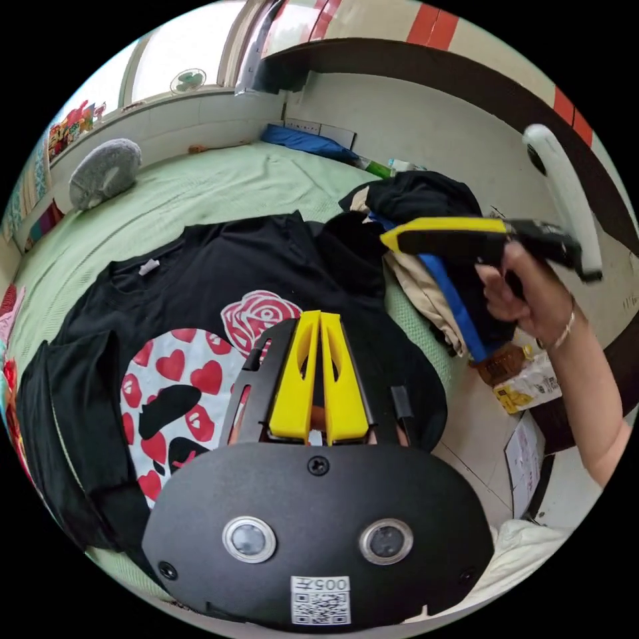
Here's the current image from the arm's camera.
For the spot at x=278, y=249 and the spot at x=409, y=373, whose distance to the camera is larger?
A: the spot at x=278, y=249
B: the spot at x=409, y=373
A

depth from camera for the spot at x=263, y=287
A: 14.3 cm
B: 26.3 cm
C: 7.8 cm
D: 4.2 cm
B

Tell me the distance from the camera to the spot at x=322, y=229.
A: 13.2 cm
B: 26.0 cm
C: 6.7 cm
B

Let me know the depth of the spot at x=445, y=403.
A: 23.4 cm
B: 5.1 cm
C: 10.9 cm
A

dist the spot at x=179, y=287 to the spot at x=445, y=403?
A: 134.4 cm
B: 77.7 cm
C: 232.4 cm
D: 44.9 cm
D

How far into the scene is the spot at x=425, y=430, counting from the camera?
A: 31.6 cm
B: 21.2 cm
B

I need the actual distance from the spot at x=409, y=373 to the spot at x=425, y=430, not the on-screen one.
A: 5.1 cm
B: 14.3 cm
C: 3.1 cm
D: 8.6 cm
D

